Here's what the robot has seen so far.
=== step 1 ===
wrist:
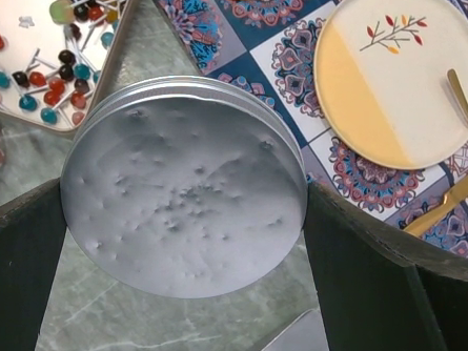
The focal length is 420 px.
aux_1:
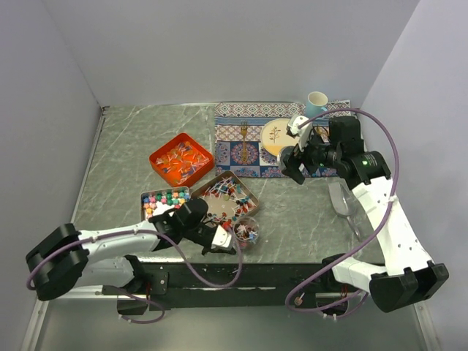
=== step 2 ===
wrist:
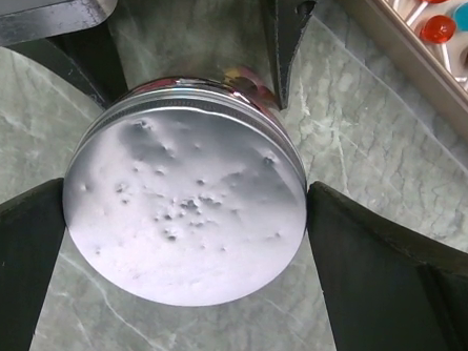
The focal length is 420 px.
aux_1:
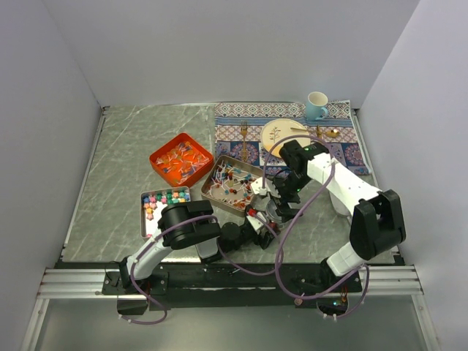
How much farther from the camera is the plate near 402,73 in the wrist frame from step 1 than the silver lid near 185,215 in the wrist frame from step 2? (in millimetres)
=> 317 mm
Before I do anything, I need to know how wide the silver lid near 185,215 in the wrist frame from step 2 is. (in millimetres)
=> 80 mm
